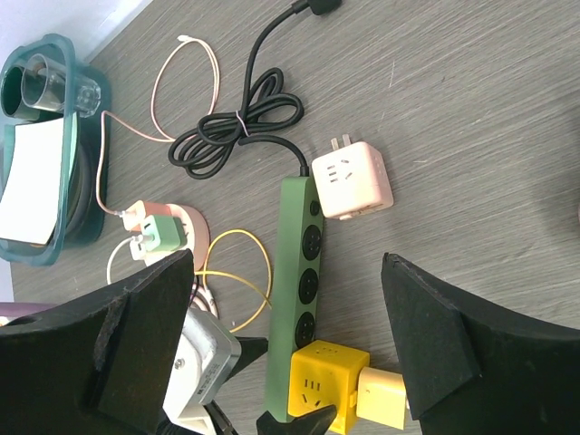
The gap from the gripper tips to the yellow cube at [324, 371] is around 210mm.
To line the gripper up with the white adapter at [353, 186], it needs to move 57mm to the right.
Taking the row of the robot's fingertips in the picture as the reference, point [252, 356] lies below it.
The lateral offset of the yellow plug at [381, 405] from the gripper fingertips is 83mm to the right.
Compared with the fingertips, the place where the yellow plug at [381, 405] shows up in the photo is lower.
